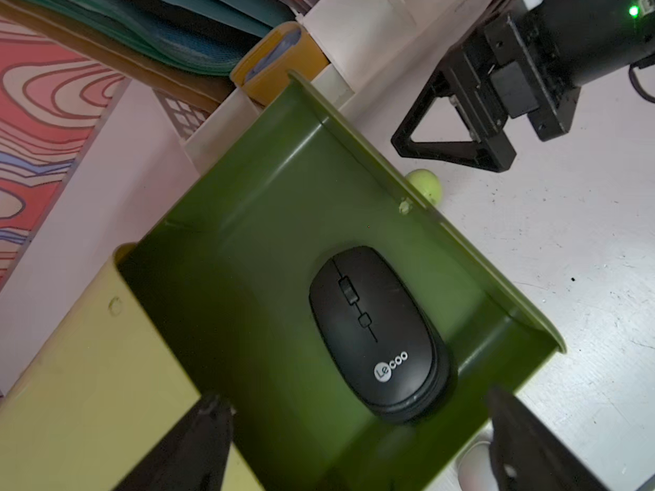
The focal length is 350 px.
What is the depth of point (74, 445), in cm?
18.6
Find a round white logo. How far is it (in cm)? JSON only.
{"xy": [382, 370], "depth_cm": 19.1}
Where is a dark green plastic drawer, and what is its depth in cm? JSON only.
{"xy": [301, 194], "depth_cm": 24.7}
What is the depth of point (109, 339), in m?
0.184
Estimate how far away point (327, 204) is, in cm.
24.4
